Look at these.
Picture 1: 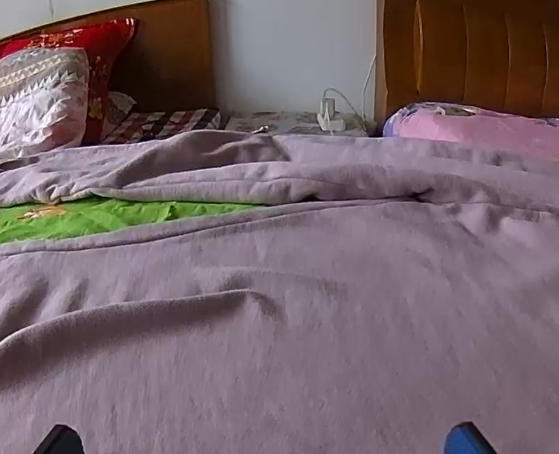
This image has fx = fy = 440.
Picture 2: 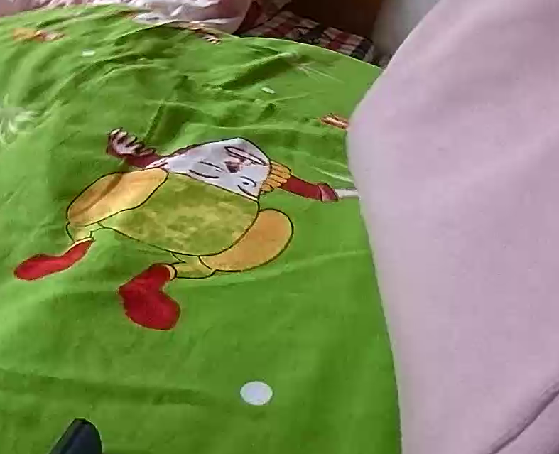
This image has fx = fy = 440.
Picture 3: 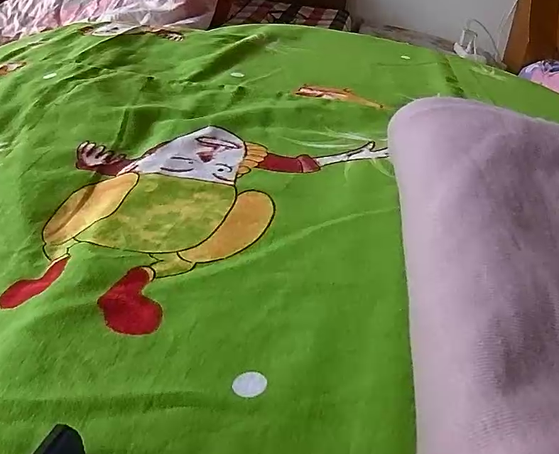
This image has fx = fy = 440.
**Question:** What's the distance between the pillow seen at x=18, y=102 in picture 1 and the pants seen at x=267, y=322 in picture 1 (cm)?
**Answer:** Best guess: 127.3 cm.

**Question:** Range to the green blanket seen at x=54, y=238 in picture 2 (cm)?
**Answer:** 15.3 cm or so.

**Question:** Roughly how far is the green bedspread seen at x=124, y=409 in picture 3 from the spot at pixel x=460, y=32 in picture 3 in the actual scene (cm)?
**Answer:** The distance is about 165.9 cm.

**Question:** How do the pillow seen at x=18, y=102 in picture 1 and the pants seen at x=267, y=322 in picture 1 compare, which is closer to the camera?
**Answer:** The pants sits closer.

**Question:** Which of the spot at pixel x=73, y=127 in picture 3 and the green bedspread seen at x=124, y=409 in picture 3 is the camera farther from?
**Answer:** The spot at pixel x=73, y=127 in picture 3 is the more distant one.

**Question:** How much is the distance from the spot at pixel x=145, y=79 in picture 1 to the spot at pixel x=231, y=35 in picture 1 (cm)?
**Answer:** Somewhere around 35.7 cm.

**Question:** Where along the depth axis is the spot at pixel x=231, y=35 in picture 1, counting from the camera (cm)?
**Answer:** It's about 155.4 cm away.

